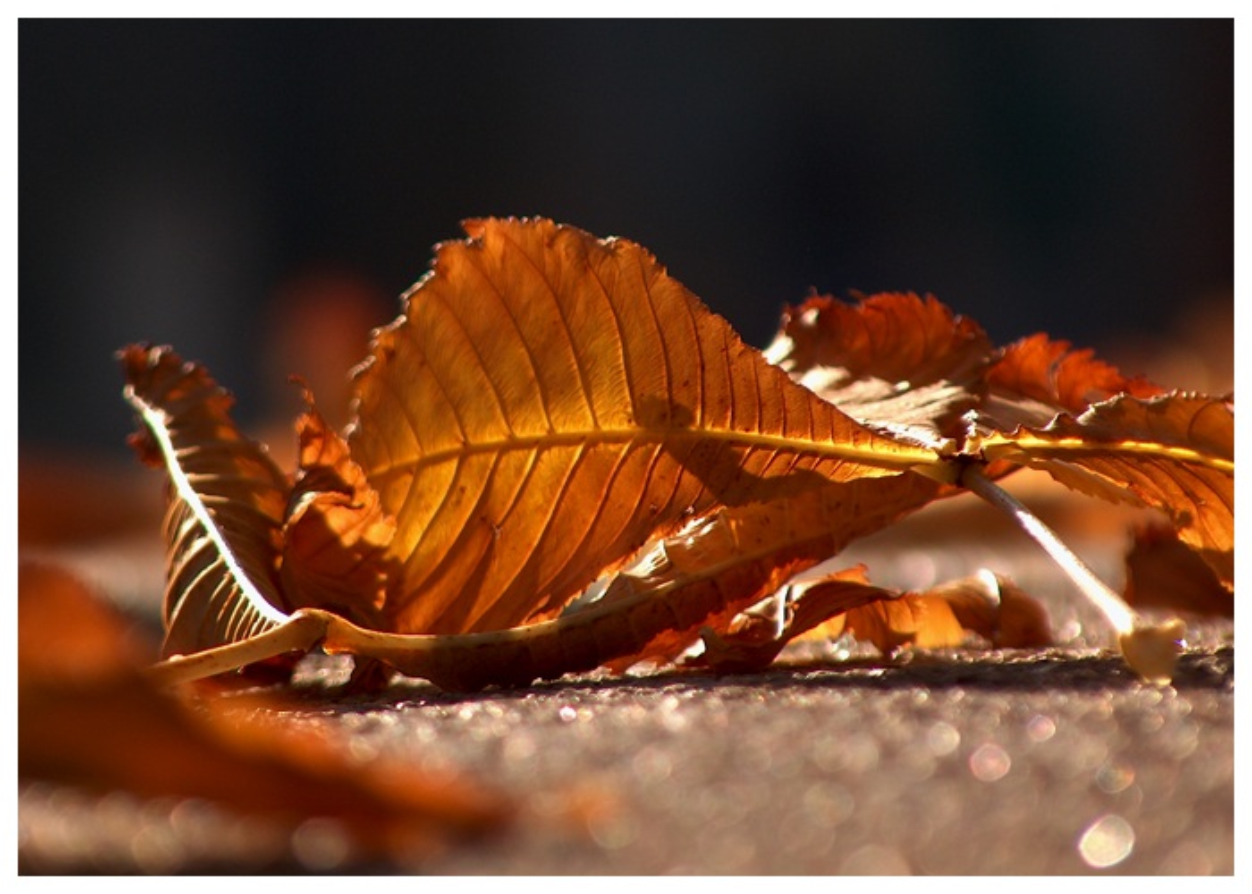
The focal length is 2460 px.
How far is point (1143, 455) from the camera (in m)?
0.475
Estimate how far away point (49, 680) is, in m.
0.352
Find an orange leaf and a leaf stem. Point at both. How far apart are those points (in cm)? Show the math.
Orange leaf: pixel (569, 424), depth ≈ 47.6 cm
Leaf stem: pixel (1115, 610), depth ≈ 41.5 cm
Offset in the image plane ≈ 9.9 cm
Depth offset = 47.6 - 41.5 = 6.1 cm
Straight-line distance = √(offset in the image plane² + depth offset²) = √(9.9² + 6.1²) = 11.6 cm
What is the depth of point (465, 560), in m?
0.479
